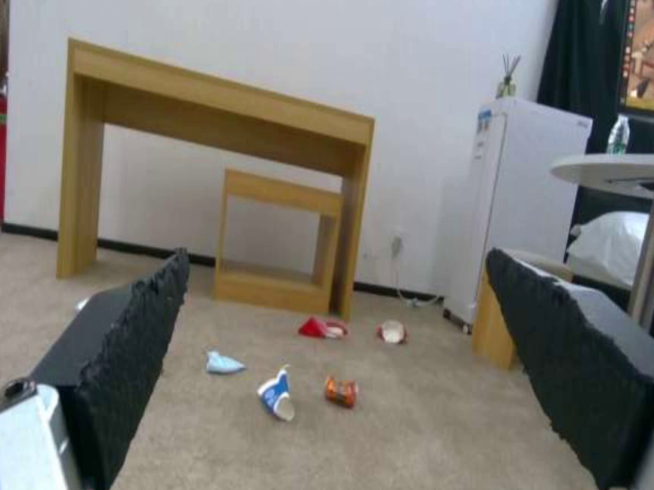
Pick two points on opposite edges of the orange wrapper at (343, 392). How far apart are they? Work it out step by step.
Actual size ≈ 9.2 cm
Edge pixels: (325, 389), (356, 395)
Size in pixels = √((356 − 325)² + (395 − 389)²) = 32 px
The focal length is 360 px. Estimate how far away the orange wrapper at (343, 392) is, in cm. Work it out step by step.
Distance = focal length × actual size ÷ size in pixels = 360 × 9.2 ÷ 32 = 103.5 cm
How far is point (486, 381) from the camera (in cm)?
148.8
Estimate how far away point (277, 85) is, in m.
2.240
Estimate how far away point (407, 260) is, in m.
2.538
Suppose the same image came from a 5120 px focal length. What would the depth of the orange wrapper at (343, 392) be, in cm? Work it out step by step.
Distance = focal length × actual size ÷ size in pixels = 5120 × 9.2 ÷ 32 = 1472.0 cm
